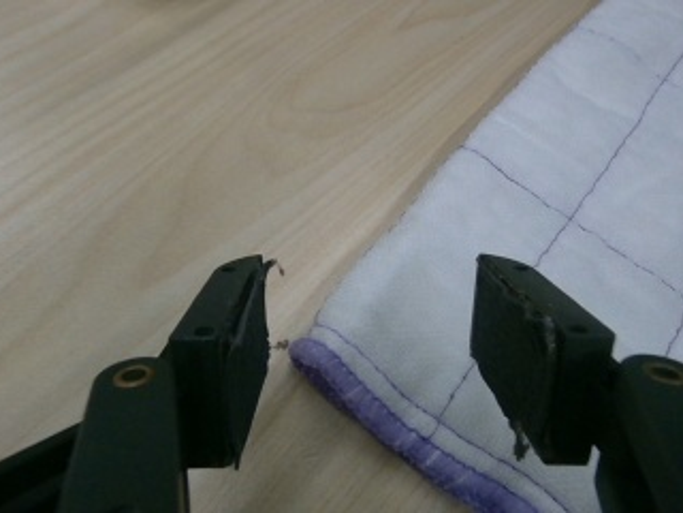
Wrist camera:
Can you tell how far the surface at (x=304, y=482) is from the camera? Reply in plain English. 0.12 m from the camera.
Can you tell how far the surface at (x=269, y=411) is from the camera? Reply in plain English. 0.13 m from the camera.
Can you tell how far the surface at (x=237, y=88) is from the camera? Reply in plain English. 0.18 m from the camera.
